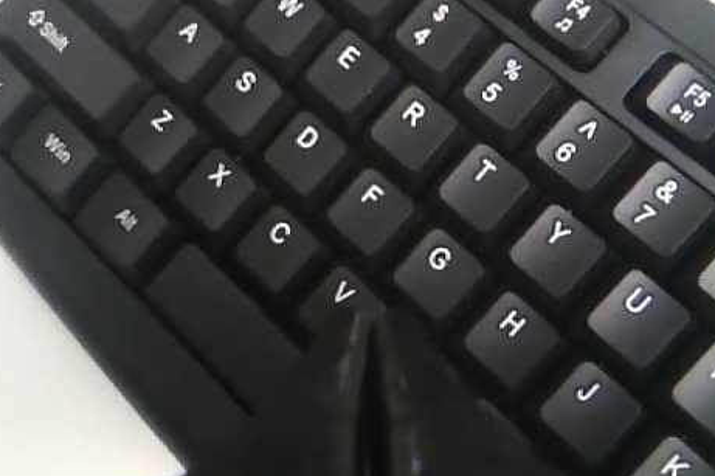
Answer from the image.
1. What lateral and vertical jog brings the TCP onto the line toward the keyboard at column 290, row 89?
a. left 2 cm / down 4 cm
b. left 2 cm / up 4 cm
b
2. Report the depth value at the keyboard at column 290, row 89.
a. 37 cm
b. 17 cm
b
